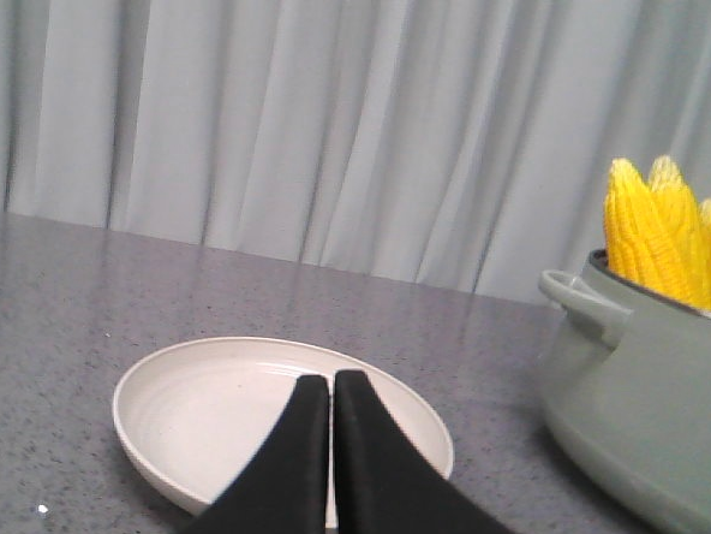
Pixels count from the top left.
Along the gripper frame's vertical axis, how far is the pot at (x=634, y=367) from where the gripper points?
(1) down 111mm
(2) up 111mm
(1) down 111mm
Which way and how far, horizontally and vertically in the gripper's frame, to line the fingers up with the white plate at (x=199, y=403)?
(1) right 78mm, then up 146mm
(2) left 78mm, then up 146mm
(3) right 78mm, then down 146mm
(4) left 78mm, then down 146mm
(4) left 78mm, then down 146mm
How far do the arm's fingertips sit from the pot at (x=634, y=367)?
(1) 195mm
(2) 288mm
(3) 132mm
(2) 288mm
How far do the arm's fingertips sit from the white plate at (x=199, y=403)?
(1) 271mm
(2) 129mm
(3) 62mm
(1) 271mm
